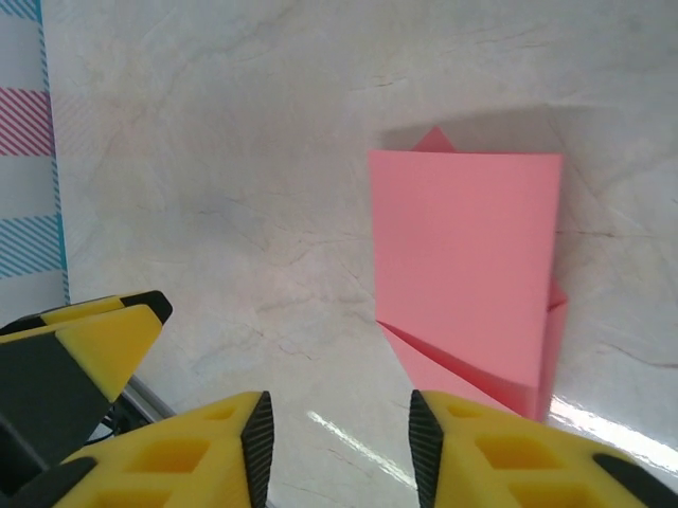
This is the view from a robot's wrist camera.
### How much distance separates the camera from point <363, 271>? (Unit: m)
0.245 meters

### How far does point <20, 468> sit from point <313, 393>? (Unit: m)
0.171 meters

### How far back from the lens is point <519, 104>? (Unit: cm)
17.5 centimeters

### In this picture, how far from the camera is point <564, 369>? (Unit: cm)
18.2 centimeters

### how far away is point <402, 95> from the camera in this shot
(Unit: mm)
210 millimeters

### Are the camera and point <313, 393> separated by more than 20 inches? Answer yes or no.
no

